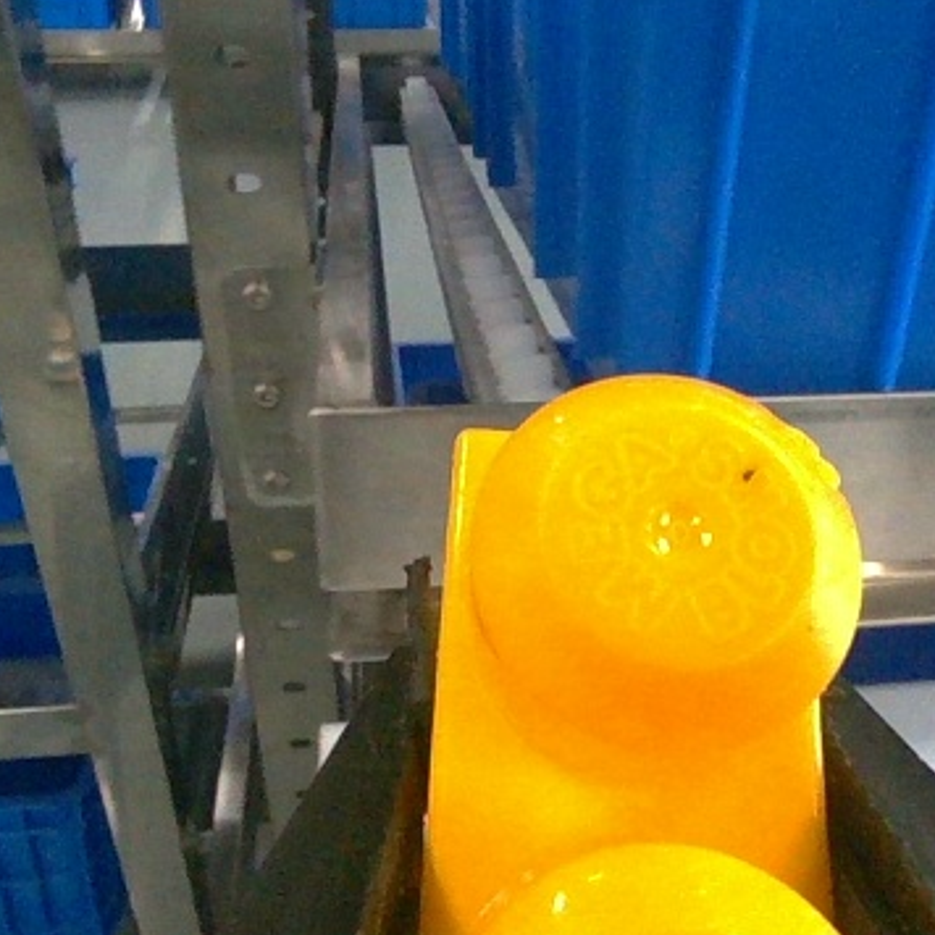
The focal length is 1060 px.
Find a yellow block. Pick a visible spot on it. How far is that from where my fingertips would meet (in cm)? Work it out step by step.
Where the fingertips would meet: at (582, 690), depth ≈ 10.0 cm
Yellow block: at (652, 605), depth ≈ 6.9 cm
Ahead = object depth − fingertip depth = 6.9 − 10.0 = -3.1 cm
Right of the fingertips ≈ 0.2 cm
Down from the fingertips ≈ -1.3 cm
Straight-line distance = √(ahead² + right² + down²) = √((-3.1)² + 0.2² + (-1.3)²) = 3.4 cm
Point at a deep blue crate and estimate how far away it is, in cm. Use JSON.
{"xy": [852, 132], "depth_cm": 32.5}
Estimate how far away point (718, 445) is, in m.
0.074
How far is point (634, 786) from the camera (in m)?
0.073
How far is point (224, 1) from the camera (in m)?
0.379
